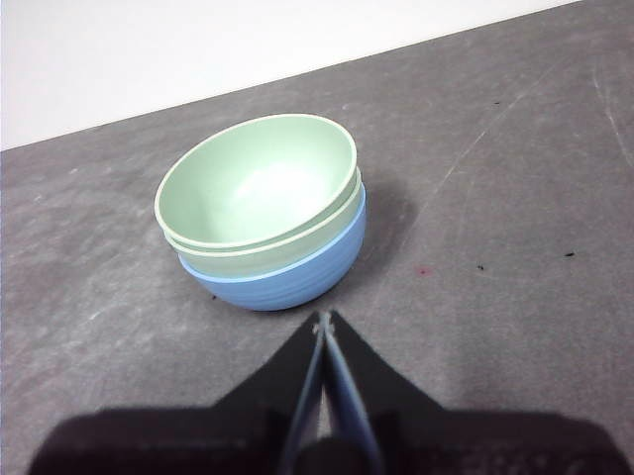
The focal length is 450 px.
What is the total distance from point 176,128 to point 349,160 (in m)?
0.494

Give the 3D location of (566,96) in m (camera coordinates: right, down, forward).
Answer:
(0.234, -0.136, 0.436)

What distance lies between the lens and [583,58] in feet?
1.609

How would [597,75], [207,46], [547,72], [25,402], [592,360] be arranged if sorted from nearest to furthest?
[592,360] < [25,402] < [597,75] < [547,72] < [207,46]

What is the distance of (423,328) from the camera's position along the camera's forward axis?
0.268 m

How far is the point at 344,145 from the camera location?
0.971 feet

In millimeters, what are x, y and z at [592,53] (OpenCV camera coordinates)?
(295, -201, 493)

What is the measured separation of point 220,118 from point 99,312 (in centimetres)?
39.0

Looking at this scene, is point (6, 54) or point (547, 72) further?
point (6, 54)

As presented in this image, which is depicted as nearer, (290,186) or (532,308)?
(532,308)

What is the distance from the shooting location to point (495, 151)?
39.4 cm

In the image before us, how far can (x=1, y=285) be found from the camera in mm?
454

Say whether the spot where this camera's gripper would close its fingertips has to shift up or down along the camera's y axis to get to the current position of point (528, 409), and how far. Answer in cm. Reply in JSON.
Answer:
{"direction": "down", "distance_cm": 5.7}

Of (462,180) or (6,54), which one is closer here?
(462,180)

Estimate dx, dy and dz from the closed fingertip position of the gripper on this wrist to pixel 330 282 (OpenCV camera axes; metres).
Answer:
(0.004, 0.004, 0.153)

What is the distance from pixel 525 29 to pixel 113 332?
2.048 ft

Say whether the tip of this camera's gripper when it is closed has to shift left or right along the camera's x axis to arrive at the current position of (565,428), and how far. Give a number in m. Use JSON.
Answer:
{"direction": "right", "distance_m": 0.030}

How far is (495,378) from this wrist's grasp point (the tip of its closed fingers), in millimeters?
138

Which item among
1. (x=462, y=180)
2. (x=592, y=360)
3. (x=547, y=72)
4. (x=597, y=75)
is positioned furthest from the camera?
(x=547, y=72)

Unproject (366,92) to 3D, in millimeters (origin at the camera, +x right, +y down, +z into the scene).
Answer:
(55, -192, 596)

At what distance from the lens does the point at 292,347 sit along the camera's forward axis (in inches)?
4.07

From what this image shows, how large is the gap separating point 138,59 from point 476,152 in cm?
61.3

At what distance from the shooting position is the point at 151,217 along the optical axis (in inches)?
18.97

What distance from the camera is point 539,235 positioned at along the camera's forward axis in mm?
300

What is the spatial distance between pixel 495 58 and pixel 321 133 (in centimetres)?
35.4

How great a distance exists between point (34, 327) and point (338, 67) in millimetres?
550

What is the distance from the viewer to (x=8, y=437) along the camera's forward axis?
288mm
